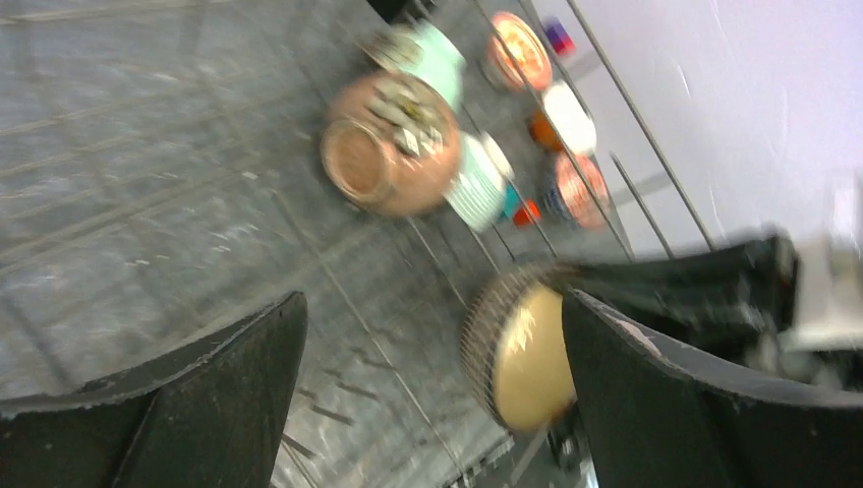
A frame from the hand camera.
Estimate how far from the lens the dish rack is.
36.2 cm
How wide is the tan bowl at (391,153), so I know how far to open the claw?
11.3 cm
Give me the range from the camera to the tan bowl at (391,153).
34.4 cm
